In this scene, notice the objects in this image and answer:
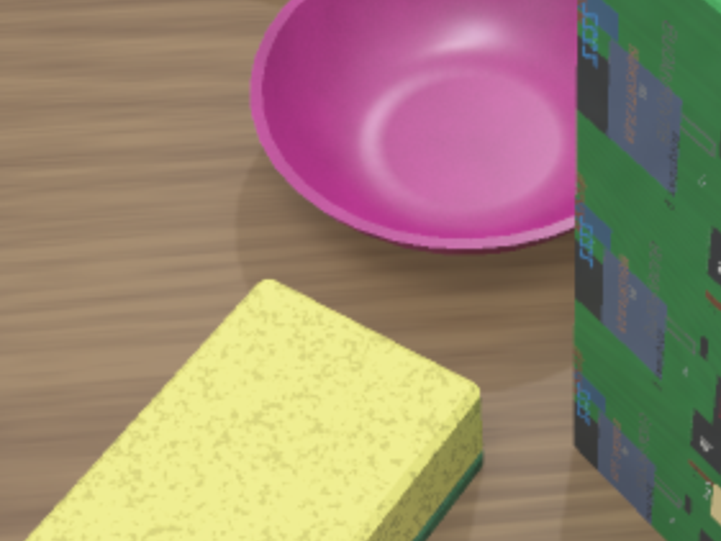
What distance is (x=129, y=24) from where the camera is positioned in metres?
0.555

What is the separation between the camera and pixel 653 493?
432mm

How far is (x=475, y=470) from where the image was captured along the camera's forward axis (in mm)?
453

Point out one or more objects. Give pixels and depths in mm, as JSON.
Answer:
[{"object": "sponge", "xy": [250, 521], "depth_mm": 417}, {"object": "bowl", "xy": [429, 91], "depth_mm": 527}]

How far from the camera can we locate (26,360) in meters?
0.487

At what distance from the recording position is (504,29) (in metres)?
0.532

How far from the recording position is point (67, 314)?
495 millimetres

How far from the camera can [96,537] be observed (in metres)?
0.417
